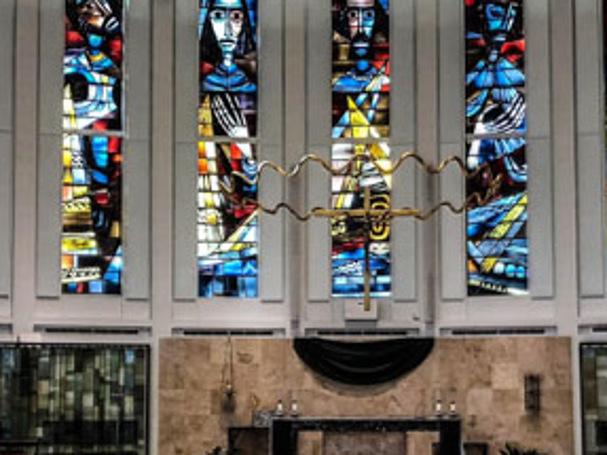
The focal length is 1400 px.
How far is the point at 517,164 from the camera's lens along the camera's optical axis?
21031 mm

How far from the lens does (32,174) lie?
20.6m

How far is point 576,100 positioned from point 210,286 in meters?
6.16

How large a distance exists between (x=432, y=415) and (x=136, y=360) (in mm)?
4409

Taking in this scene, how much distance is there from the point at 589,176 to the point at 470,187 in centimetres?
182

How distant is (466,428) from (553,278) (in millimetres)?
2554

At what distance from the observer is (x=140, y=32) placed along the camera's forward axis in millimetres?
21418

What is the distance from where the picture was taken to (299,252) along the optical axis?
2130 centimetres

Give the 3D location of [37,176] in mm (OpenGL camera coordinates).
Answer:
(-3887, 743, -20663)

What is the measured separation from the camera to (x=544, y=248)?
2063 cm

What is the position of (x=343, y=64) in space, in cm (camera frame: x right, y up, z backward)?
(63, 254, -2177)

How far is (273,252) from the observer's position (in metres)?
21.3

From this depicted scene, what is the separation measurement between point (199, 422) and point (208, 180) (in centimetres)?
366

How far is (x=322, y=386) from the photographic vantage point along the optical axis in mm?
20580

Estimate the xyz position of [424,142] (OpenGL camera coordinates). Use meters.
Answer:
(1.84, 1.29, -21.25)

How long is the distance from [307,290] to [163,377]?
2.50 metres

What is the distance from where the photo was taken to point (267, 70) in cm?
2166

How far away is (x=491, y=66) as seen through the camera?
70.1 ft
